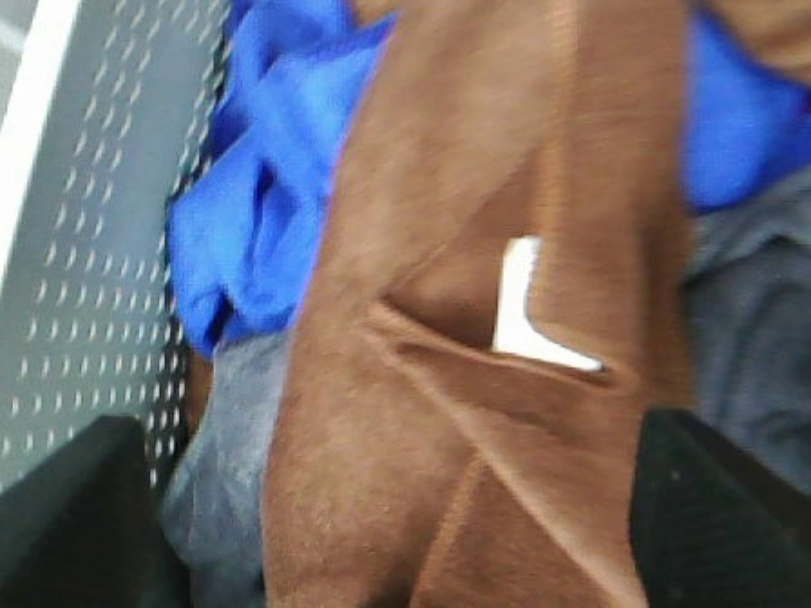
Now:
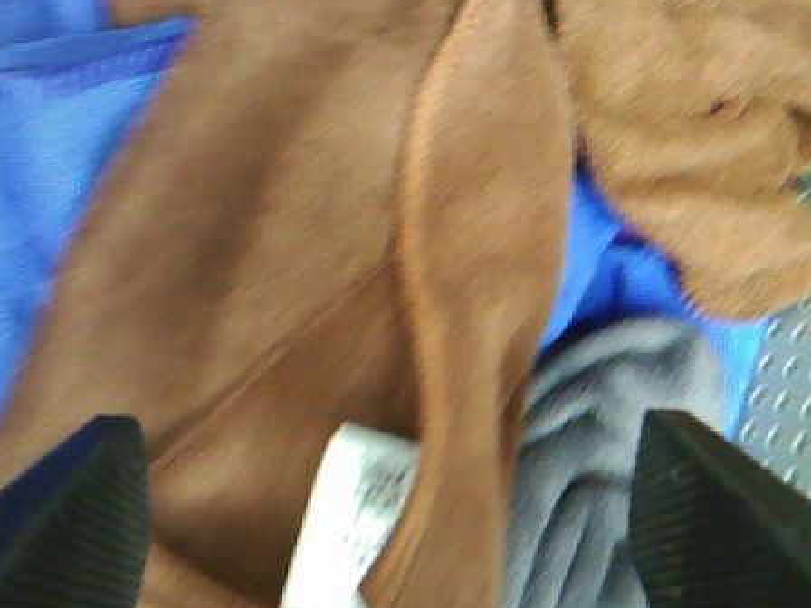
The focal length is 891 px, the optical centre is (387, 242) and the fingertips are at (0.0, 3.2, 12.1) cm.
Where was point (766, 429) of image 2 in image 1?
out of view
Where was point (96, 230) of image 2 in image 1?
[352, 143]
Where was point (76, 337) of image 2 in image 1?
[350, 208]
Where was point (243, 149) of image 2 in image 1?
[437, 74]
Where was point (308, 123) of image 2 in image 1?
[478, 49]
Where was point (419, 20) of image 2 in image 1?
out of view
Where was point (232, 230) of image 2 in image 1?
[439, 127]
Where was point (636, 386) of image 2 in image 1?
out of view
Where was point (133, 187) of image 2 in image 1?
[370, 112]
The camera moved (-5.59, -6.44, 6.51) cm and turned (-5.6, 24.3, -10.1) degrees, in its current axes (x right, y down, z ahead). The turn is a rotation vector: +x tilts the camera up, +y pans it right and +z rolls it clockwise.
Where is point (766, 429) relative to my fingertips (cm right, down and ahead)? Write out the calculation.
Match in image 1: out of view, so can't triangulate
Depth by eye ≈ 25.6 cm
Right of the camera = (x − centre x) × depth / focal length = (766 − 387) × 25.6 / 891 = 10.9 cm
Down from the camera = (y − centre y) × depth / focal length = (429 − 242) × 25.6 / 891 = 5.4 cm
From the fingertips = (right, down, depth) − fingertips = (10.9, 5.4, 25.6) − (0.0, 3.2, 12.1) = (10.9, 2.2, 13.5) cm
Between the fingers? no
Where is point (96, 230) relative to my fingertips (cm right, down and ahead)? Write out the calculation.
Match in image 1: (352, 143)
Lens distortion: small
With the camera's turn undone = (352, 143) rotated by (5.6, -24.3, 10.1) degrees = (-30, -6)
Disparity in y = -6 − 230 = -236 px
Pixels from centre = -6 − 242 = -248 px
Depth = (focal length × move down − pixels from centre × move ahead) / disparity = (891 × (-6.44) − (-248) × 6.51) / (-236) = (-5738.04 − (-1614.48)) / (-236) = -4123.56 / (-236) = 17.5 cm
Right of the camera = (x − centre x) × depth / focal length = (96 − 387) × 17.5 / 891 = -5.7 cm
Down from the camera = (y − centre y) × depth / focal length = (230 − 242) × 17.5 / 891 = -0.2 cm
From the fingertips = (right, down, depth) − fingertips = (-5.7, -0.2, 17.5) − (0.0, 3.2, 12.1) = (-5.7, -3.4, 5.4) cm
Between the fingers? no
